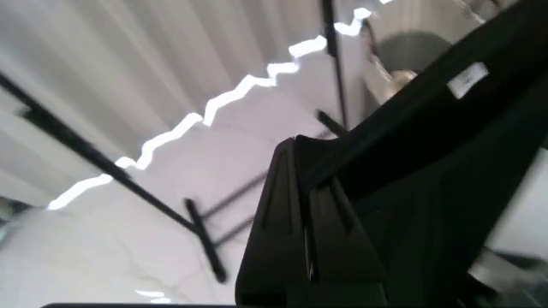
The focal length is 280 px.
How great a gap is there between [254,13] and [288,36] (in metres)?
0.254

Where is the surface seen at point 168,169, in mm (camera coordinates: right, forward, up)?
(-524, 1391, -69)

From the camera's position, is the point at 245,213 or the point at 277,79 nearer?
the point at 245,213

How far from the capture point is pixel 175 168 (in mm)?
1382

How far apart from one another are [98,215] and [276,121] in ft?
3.213

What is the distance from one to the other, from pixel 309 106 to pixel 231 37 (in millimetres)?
524

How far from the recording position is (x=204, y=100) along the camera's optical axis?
153.8 cm

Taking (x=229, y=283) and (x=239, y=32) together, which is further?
(x=239, y=32)

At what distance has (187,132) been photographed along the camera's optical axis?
59.65 inches

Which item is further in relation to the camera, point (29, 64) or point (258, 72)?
point (258, 72)

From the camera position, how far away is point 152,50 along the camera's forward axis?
1248 millimetres

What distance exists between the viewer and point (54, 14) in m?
1.010

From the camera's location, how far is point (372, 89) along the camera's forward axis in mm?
861

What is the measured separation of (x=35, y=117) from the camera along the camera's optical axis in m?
0.547

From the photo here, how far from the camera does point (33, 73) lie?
3.562 feet

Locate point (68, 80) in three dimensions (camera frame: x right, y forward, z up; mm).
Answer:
(-867, 1161, 320)

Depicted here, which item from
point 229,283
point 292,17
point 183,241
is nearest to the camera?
point 229,283

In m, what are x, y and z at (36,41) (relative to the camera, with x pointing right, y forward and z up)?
(-0.893, 1.034, 0.434)

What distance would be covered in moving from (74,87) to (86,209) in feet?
1.942

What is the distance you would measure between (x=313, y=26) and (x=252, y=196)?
1.080m

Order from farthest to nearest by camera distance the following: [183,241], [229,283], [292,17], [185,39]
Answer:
[292,17] → [185,39] → [183,241] → [229,283]

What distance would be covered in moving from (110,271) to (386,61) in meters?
1.395

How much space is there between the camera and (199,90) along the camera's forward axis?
58.57 inches
